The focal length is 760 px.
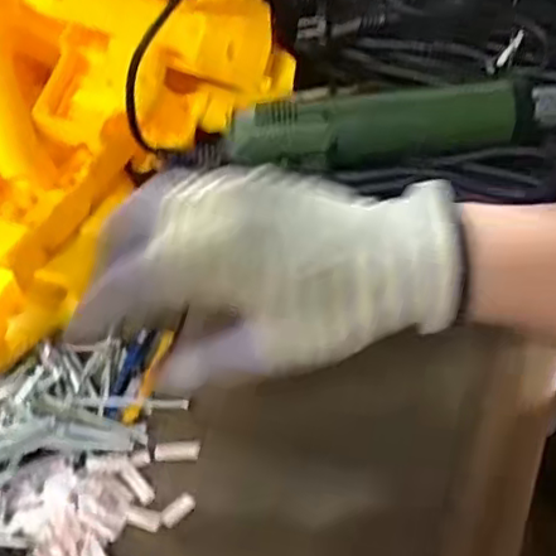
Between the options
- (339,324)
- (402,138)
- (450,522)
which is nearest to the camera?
(339,324)

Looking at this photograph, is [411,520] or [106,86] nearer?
[411,520]

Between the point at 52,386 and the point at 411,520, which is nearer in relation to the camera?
the point at 411,520

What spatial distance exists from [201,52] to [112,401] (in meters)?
0.236

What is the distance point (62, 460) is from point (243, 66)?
0.275 m

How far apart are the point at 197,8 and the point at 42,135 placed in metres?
0.126

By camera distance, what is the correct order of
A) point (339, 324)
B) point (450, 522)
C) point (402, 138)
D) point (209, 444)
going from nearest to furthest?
point (339, 324) < point (450, 522) < point (209, 444) < point (402, 138)

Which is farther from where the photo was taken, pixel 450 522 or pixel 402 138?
pixel 402 138

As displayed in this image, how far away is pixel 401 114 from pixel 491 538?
260 mm

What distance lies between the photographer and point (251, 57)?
0.506 metres

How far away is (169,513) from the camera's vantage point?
14.72 inches

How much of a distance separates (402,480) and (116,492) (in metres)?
0.142

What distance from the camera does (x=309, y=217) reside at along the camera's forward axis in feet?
1.039

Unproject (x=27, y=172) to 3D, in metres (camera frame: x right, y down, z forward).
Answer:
(-0.149, -0.063, 0.470)

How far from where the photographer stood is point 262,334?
309 mm

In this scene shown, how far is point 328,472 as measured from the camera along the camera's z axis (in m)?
0.379

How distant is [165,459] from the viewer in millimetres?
394

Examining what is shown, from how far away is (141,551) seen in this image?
14.22 inches

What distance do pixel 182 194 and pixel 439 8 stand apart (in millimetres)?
260

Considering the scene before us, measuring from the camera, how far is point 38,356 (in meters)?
0.432

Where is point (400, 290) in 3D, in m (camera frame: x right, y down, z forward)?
(0.050, 0.005, 0.309)

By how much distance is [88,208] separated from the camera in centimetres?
48.0

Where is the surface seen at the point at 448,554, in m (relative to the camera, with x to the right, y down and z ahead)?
(0.077, 0.124, 0.333)
